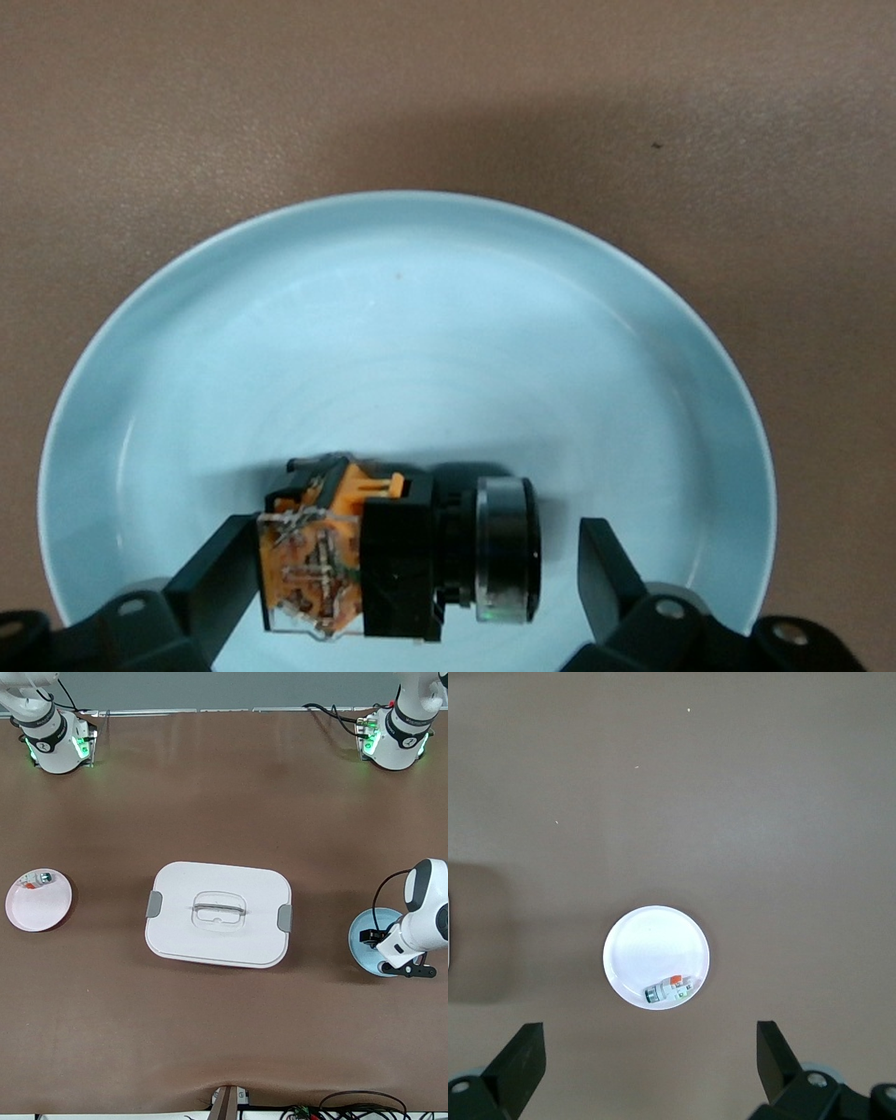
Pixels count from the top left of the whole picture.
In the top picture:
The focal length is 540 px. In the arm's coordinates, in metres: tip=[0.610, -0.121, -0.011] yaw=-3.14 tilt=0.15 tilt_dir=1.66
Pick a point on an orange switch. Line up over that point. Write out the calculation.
Orange switch: at (399, 553)
Spot straight below the gripper: (417, 546)
Gap right in the image: about -0.002 m
Gap up in the image: about 0.023 m
Image right, in the arm's axes = (cos(yaw), sin(yaw)) = (cos(-3.14), sin(-3.14)) = (-1.000, -0.002)
Image up, in the arm's axes = (-sin(yaw), cos(yaw)) = (0.002, -1.000)
Move = gap right * image right + gap up * image up = -0.002 * (-1.000, -0.002) + 0.023 * (0.002, -1.000) = (0.002, -0.023) m
New position = tip + move = (0.610, -0.121) + (0.002, -0.023) = (0.612, -0.144) m
Distance to move = sqrt(0.002^2 + (-0.023)^2) = 0.023 m
Lined up to begin with (within 0.02 m)? 0.023 >= 0.02, so no
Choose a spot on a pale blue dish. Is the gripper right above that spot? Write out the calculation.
Pale blue dish: at (418, 281)
Spot straight below the gripper: (417, 546)
Gap right in the image: about 0.004 m
Gap up in the image: about 0.082 m
Image right, in the arm's axes = (cos(yaw), sin(yaw)) = (cos(-3.14), sin(-3.14)) = (-1.000, -0.002)
Image up, in the arm's axes = (-sin(yaw), cos(yaw)) = (0.002, -1.000)
Move = gap right * image right + gap up * image up = 0.004 * (-1.000, -0.002) + 0.082 * (0.002, -1.000) = (-0.004, -0.082) m
New position = tip + move = (0.610, -0.121) + (-0.004, -0.082) = (0.606, -0.203) m
Distance to move = sqrt((-0.004)^2 + (-0.082)^2) = 0.082 m
Lined up (within 0.02 m)? 0.082 >= 0.02, so no
